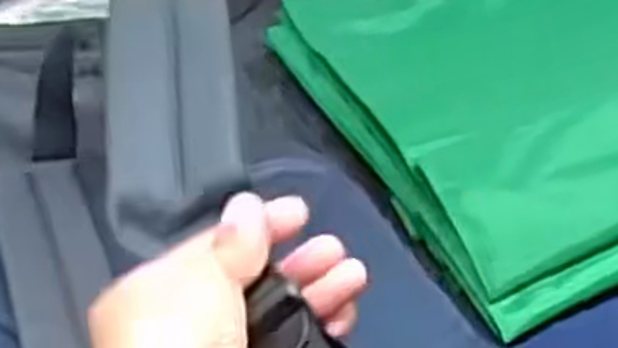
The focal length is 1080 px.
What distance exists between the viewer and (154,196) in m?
0.430

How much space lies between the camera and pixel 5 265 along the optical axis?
0.581 m

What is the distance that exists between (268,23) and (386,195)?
24.2cm

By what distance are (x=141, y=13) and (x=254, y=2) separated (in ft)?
1.487

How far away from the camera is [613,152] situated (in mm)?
675

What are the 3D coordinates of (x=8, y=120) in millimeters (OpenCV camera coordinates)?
(-182, -33, 684)

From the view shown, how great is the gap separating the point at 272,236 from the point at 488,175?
28.7 centimetres

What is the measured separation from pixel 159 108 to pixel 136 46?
0.044 metres

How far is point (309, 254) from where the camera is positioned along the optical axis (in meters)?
0.395

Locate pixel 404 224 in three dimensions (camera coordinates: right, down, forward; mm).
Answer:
(62, 33, 700)

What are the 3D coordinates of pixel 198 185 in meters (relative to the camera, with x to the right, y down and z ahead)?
(-0.043, 0.004, 0.431)

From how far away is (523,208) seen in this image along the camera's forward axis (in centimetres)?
64.6

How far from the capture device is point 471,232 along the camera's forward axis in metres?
0.631

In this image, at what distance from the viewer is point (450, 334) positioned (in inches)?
22.58

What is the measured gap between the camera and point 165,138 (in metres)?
0.444

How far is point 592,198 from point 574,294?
0.067 meters

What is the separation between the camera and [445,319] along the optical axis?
0.584 meters
